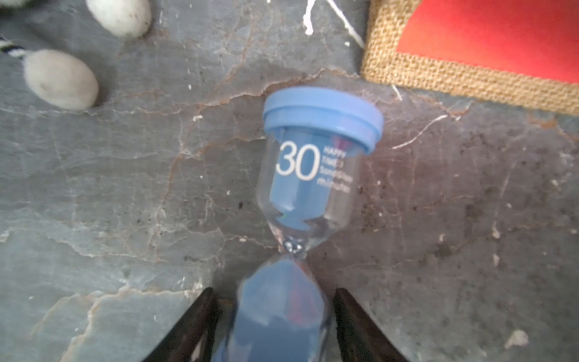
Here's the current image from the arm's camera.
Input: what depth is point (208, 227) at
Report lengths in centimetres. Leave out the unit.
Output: 9.7
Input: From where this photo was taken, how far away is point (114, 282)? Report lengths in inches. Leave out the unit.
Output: 3.7
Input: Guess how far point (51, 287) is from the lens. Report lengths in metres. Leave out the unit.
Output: 0.094
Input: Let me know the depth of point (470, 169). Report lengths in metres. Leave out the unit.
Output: 0.103
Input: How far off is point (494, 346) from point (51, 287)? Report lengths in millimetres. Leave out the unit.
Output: 217
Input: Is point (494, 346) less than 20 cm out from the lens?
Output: Yep
